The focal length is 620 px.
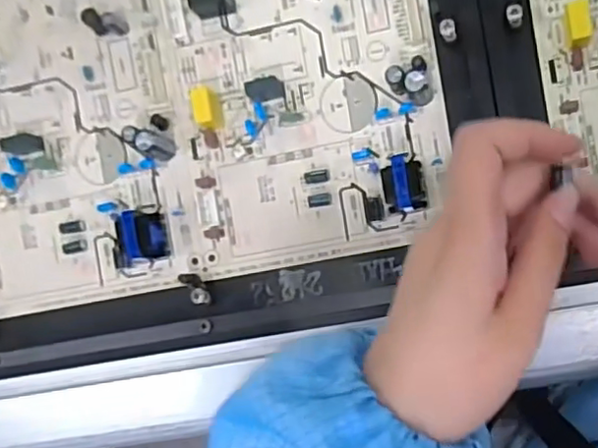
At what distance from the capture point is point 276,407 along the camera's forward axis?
0.721ft

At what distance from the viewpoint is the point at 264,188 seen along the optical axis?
35.2cm

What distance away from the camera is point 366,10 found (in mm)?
344

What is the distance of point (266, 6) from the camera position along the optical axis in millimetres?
361

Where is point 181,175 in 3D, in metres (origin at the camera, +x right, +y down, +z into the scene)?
(-0.061, -0.024, 0.367)

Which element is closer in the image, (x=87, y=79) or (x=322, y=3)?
(x=322, y=3)

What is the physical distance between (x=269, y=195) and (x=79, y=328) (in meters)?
0.13

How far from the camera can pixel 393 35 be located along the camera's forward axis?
33.7 cm

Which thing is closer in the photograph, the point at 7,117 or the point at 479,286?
the point at 479,286

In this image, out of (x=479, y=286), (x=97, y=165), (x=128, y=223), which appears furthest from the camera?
(x=97, y=165)

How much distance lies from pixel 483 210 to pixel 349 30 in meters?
0.17

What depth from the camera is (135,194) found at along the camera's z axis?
375 millimetres

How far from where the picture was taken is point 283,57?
0.36 m

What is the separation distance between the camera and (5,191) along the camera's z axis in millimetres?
395

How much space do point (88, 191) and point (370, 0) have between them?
190 millimetres

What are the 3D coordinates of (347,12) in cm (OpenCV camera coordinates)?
(2.9, -11.0, 34.7)

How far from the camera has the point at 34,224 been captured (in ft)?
1.28

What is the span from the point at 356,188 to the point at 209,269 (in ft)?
0.31

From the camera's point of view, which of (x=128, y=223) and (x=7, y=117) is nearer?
(x=128, y=223)

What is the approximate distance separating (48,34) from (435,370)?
0.31 meters

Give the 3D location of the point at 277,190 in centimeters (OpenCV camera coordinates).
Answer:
(-0.9, -1.7, 35.0)

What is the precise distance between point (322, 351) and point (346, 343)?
1.1 cm

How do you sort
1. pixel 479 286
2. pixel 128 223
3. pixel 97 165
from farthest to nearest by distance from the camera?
pixel 97 165, pixel 128 223, pixel 479 286
